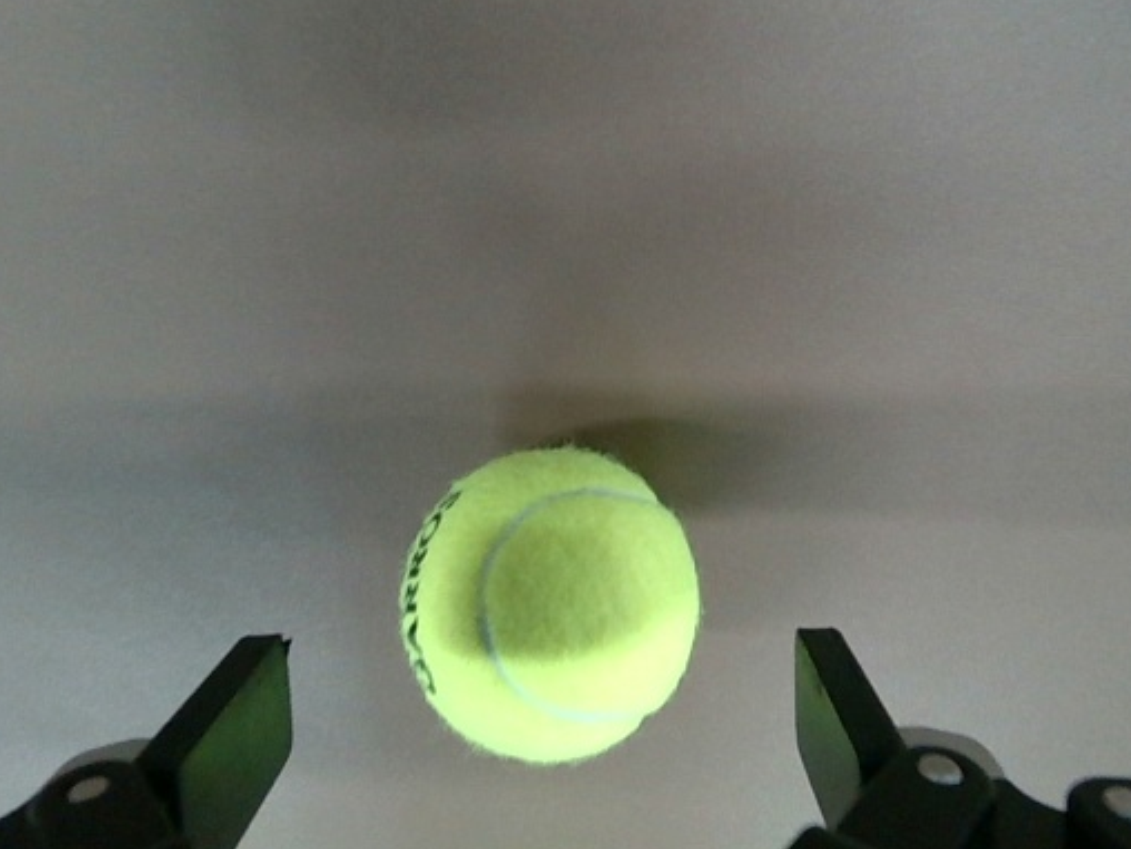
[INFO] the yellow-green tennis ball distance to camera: 17 cm
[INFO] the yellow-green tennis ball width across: 6 cm
